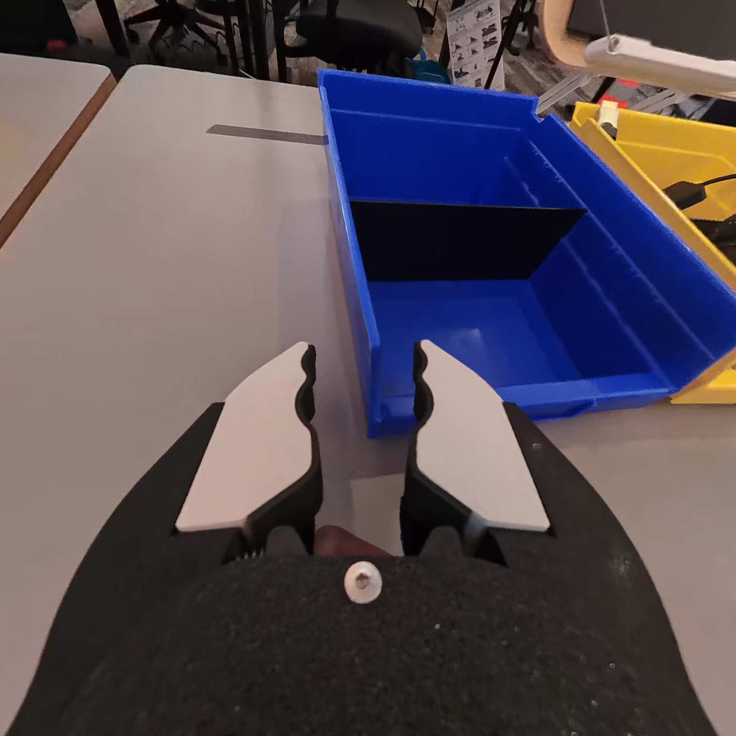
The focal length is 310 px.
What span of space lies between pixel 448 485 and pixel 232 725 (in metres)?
0.049

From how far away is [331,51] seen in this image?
1.207 meters

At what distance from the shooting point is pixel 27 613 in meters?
0.142

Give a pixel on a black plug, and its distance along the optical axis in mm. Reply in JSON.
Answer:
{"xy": [687, 193], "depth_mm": 333}

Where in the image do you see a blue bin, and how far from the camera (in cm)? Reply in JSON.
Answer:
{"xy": [518, 338], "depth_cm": 26.8}

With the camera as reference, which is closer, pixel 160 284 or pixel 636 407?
pixel 636 407

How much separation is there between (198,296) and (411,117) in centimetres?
25.1

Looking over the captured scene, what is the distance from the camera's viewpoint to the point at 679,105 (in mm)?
2938

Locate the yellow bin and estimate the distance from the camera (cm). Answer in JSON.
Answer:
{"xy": [653, 155], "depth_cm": 35.0}

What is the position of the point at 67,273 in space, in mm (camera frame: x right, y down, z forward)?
(-237, -75, 243)

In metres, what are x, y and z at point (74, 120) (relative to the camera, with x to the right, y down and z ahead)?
(-0.347, -0.293, 0.366)

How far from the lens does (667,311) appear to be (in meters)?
0.193

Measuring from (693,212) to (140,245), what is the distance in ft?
1.999

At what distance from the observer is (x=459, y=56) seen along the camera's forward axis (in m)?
1.841

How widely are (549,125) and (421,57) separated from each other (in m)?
2.301

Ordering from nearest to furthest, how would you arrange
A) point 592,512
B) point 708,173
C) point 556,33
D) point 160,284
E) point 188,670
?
point 188,670 < point 592,512 < point 160,284 < point 556,33 < point 708,173

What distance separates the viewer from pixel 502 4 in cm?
408.2

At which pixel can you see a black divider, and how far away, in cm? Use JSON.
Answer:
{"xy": [458, 239], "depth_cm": 24.8}

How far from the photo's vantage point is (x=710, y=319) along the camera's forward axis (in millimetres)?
174

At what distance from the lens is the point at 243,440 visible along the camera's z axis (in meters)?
0.079

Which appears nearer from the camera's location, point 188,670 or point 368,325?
point 188,670
